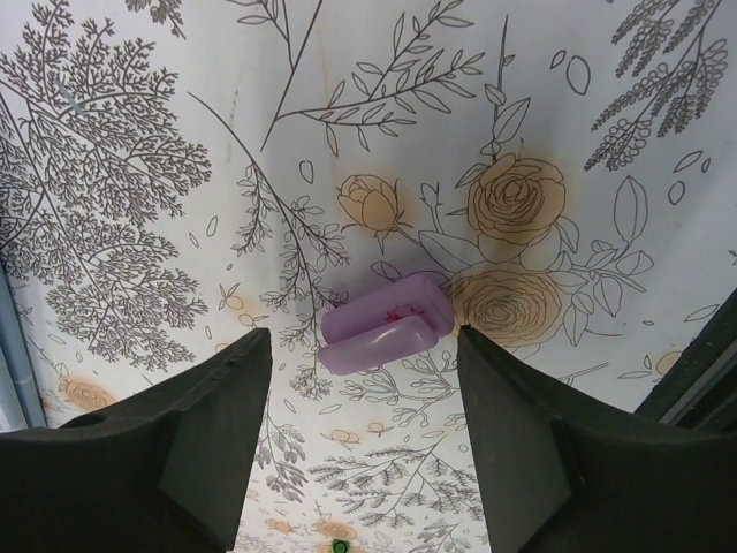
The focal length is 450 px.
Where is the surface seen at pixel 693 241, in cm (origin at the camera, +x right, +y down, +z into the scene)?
(8.9, -1.1, 12.3)

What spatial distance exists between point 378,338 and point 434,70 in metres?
0.07

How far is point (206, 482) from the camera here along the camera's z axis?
0.09 metres

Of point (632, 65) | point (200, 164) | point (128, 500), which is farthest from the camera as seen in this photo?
point (200, 164)

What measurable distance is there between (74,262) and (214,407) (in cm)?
10.5

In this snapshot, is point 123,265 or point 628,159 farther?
point 123,265

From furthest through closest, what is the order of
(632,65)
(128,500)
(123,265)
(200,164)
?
(123,265) > (200,164) > (632,65) > (128,500)

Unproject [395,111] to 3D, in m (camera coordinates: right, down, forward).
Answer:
(0.007, -0.042, 0.111)

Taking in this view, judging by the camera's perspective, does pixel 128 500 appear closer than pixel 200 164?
Yes

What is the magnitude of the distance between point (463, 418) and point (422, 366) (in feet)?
0.12

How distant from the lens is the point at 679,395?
0.16m

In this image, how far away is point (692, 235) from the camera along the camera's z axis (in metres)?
0.12

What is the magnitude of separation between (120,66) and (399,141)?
73 mm

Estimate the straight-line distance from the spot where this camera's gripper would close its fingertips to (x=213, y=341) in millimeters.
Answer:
68

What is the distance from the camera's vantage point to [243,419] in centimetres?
11.6

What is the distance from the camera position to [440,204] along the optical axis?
0.13 meters

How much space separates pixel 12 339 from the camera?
18.7 cm

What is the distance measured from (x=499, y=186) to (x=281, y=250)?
0.07 m

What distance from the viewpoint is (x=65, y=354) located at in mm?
201

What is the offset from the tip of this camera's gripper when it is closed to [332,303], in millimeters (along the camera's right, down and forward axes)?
(-11, -11, 8)

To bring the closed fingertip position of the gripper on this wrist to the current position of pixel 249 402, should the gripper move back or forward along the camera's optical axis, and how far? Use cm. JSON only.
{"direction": "back", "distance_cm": 2.8}

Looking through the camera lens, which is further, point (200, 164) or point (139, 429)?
point (200, 164)

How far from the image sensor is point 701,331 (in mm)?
143

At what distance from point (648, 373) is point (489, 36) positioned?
0.422ft

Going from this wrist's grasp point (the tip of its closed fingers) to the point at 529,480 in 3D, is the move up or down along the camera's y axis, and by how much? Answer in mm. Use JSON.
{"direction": "down", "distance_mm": 18}

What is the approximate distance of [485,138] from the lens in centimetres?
11.3

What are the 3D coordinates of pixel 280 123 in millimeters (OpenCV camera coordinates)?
(-23, -41, 117)
